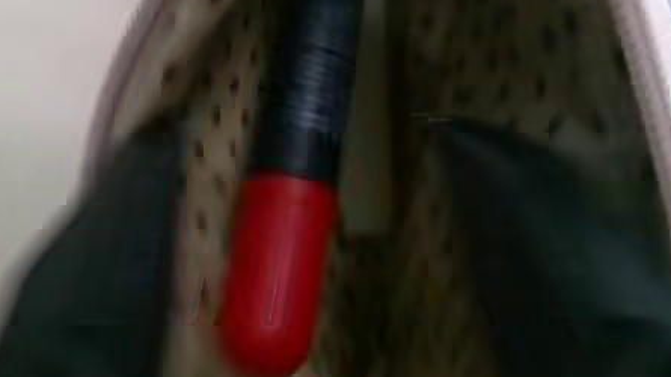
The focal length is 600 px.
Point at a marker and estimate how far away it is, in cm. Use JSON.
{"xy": [302, 154], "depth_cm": 14.3}
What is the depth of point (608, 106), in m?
0.081
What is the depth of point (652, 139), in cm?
7.7
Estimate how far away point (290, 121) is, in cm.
14.6
